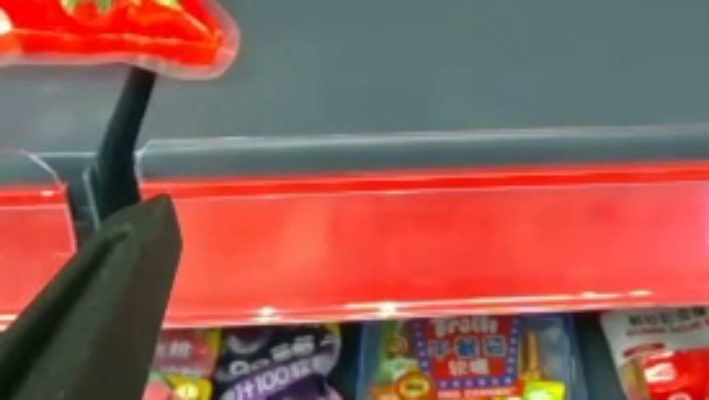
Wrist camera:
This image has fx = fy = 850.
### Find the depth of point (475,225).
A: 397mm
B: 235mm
B: 235mm

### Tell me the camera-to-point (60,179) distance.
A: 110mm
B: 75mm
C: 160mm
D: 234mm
D: 234mm

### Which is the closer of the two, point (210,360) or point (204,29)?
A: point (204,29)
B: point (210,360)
A: point (204,29)

